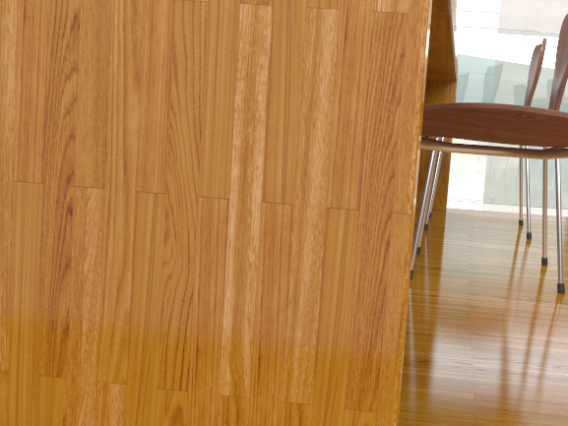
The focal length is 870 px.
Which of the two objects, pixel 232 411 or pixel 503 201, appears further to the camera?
pixel 503 201

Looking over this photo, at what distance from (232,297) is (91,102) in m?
0.18

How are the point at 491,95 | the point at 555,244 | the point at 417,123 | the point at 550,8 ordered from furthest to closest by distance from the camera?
the point at 550,8 → the point at 491,95 → the point at 555,244 → the point at 417,123

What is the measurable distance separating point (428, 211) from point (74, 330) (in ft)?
7.97

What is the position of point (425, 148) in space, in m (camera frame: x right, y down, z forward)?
(0.18, -0.08, 1.09)

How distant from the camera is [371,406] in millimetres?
648

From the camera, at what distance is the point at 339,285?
64 centimetres

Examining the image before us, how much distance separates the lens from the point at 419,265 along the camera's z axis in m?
2.29

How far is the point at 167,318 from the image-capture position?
2.21ft

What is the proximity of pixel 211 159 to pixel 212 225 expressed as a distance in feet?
0.16

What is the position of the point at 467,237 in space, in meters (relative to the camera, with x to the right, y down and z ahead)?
(0.62, 0.08, 2.90)

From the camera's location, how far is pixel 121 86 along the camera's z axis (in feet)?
2.17

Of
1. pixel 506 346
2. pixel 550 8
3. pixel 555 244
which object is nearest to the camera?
pixel 506 346

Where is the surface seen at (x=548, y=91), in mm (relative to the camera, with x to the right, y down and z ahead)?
(1156, -534, 3740)

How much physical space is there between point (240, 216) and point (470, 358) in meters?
0.85

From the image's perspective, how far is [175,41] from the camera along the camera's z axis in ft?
2.13

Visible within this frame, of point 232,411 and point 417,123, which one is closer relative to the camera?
point 417,123

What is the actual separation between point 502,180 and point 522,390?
2.66m

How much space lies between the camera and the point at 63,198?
68 centimetres

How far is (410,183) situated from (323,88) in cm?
9

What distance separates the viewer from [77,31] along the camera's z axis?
0.66 meters

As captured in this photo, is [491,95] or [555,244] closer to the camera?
[555,244]

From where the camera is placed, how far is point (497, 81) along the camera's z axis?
376cm
